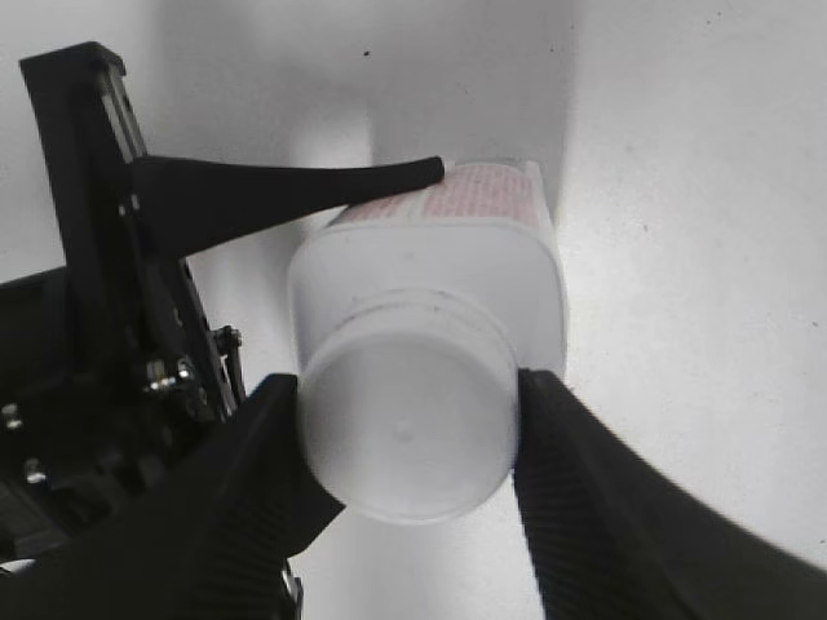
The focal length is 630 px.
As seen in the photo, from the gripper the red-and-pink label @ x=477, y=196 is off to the right.
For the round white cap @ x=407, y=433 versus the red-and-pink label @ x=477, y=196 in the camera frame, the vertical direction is down.
